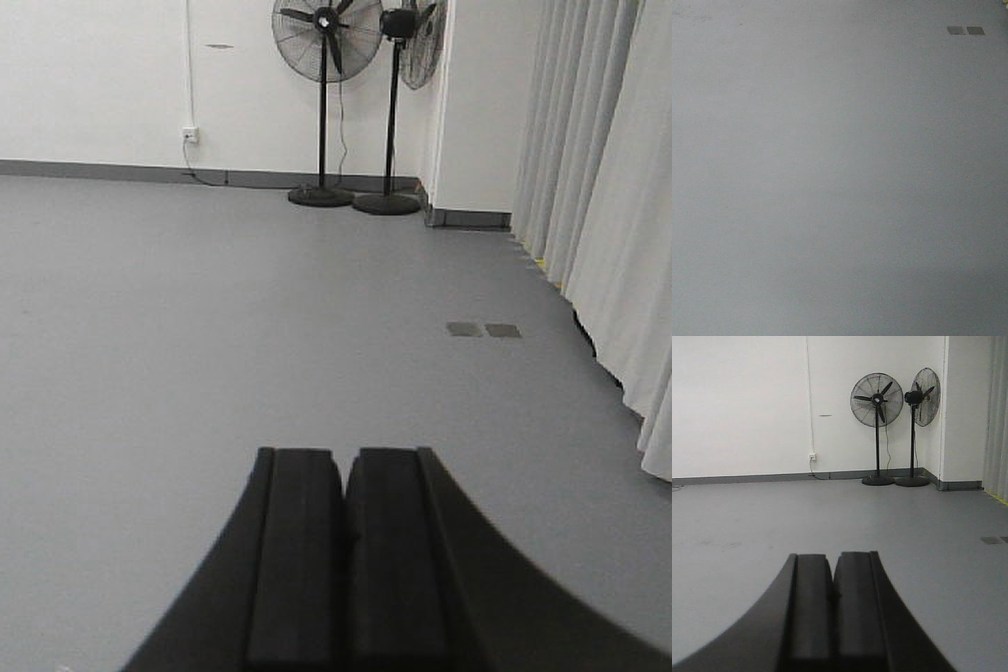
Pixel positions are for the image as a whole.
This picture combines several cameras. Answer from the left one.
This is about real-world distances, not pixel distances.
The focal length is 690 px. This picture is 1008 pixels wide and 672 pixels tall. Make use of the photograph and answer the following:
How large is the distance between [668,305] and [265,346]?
3.842ft

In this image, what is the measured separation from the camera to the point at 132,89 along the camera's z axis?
12.971 feet

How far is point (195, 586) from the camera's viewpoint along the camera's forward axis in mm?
92

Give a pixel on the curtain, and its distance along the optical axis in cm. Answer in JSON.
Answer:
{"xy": [661, 252], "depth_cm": 182.7}

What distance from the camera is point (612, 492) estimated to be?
1.61 meters

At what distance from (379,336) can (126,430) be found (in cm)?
90.7

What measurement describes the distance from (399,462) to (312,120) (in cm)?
408.7

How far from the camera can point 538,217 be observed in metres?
2.95

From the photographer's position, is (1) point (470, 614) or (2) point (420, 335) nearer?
(1) point (470, 614)

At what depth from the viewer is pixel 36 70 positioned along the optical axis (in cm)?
391.4

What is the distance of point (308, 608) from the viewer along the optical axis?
0.09m

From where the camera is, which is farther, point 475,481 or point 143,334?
point 143,334

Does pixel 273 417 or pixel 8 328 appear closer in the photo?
pixel 273 417

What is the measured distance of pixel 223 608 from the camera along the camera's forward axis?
0.09 m

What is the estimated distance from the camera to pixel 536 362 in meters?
2.20

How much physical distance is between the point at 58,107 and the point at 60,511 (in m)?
3.19

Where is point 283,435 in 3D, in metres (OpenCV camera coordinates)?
(-0.133, 0.251, 1.774)

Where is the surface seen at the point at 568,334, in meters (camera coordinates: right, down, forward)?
(0.804, -0.008, 2.397)
